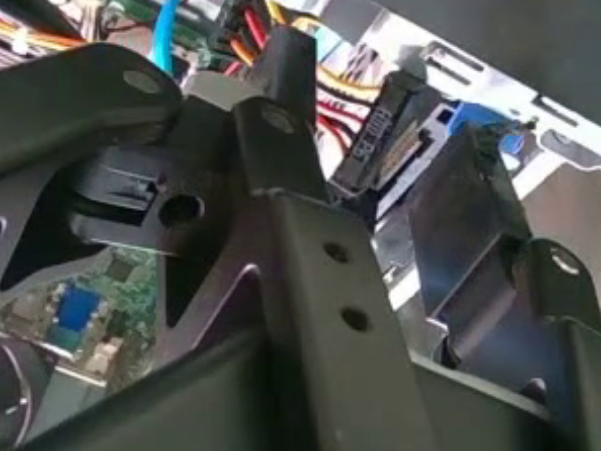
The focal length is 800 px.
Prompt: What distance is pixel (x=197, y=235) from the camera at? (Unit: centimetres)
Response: 11.8 cm

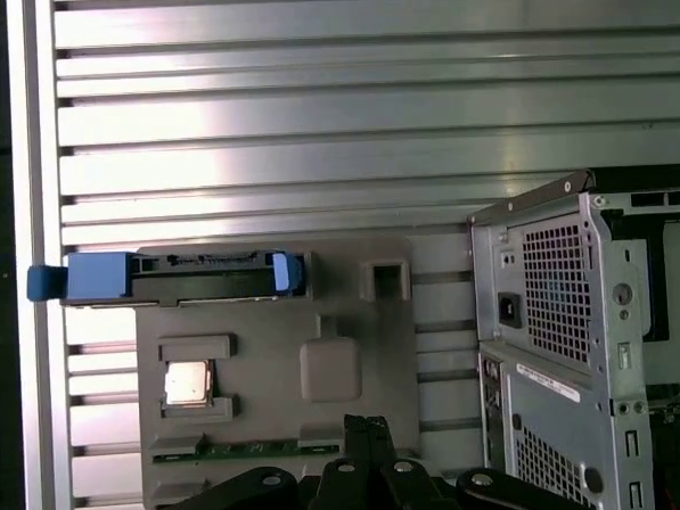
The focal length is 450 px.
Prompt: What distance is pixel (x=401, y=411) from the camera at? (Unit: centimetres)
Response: 35.4 cm

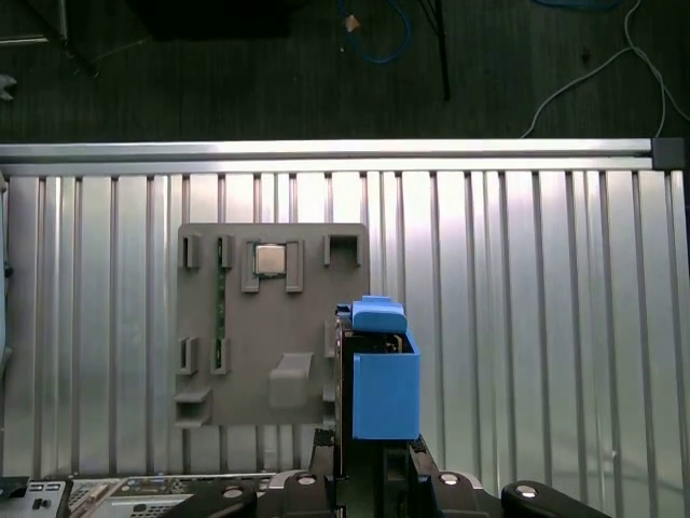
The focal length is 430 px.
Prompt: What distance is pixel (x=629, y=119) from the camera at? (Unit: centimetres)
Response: 134.8 cm

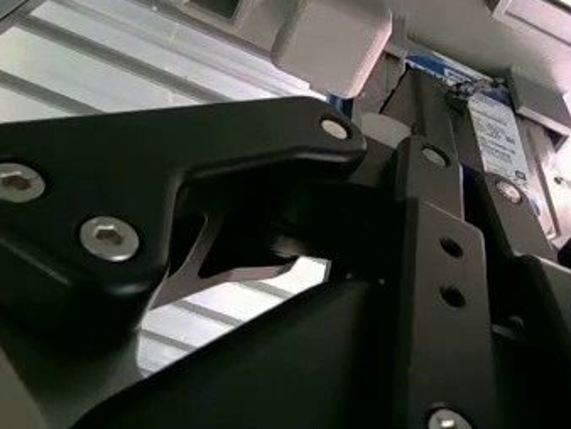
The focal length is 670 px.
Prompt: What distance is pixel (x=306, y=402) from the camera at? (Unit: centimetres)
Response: 7.1 cm

